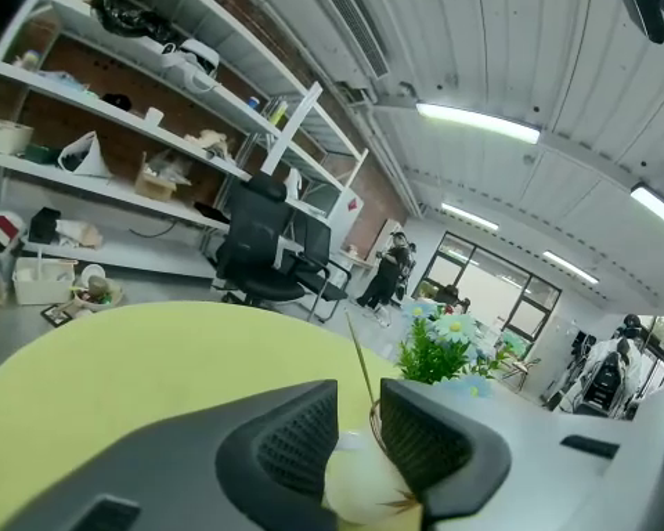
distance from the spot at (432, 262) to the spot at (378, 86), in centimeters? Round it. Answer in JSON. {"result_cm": 435}
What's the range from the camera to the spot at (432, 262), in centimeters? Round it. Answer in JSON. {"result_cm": 533}
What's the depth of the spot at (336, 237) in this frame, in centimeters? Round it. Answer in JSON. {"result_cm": 304}
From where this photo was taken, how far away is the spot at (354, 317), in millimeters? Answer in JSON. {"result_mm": 3285}
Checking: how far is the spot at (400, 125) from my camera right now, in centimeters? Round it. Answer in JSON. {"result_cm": 306}
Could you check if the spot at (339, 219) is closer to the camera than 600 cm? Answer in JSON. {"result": true}
